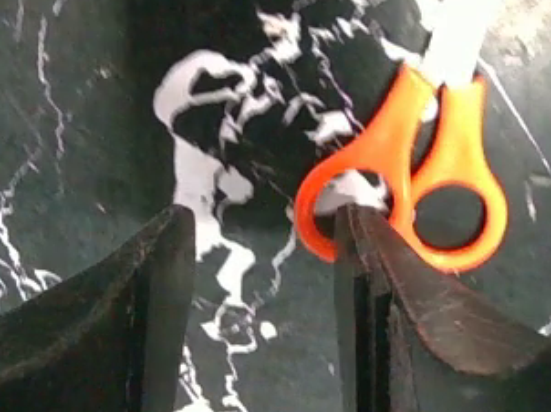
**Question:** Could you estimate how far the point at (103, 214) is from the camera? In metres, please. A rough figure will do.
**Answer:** It's 0.16 metres away.

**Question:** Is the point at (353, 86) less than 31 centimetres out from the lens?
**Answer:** yes

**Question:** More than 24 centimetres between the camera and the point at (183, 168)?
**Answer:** no

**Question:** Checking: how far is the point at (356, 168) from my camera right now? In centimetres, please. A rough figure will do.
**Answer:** 15 centimetres or so.

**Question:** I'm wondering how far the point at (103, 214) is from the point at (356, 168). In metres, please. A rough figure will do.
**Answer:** Around 0.06 metres, point to point.

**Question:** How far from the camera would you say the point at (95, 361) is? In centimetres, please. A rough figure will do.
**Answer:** 8 centimetres from the camera.

